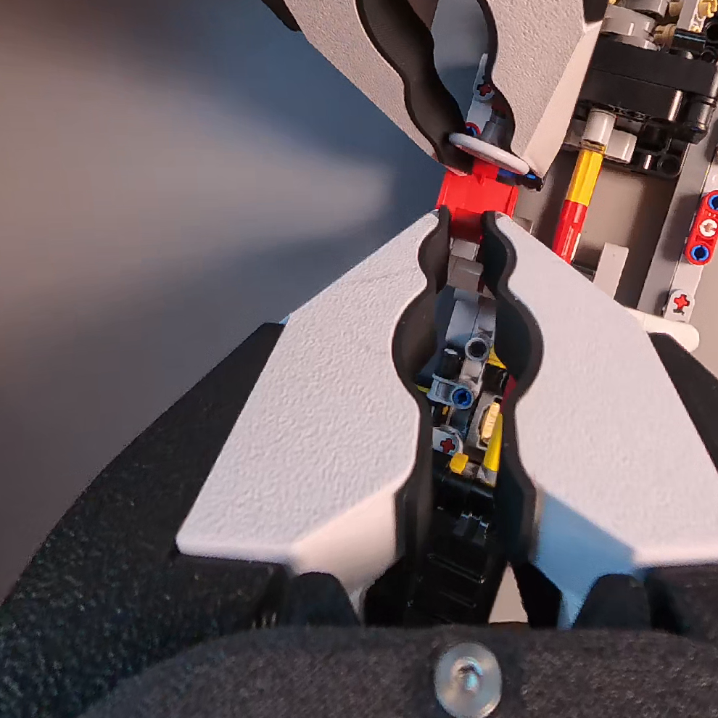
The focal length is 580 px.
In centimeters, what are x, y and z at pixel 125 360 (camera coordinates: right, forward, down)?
(-8.9, 25.9, -0.4)

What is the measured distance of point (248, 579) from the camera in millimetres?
69

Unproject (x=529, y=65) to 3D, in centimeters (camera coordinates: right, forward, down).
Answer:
(3.6, 11.1, -6.3)

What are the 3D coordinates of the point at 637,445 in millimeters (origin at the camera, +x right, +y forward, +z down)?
(36, 72, 11)

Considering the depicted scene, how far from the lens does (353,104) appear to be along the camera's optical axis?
0.679ft

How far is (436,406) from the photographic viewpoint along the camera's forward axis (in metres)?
0.184

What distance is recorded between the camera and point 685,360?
0.082m

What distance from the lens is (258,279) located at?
233mm

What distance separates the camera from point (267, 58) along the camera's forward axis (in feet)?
0.707

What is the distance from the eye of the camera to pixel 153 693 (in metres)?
0.058

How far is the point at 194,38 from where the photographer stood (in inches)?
8.84

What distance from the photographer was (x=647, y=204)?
0.177 m
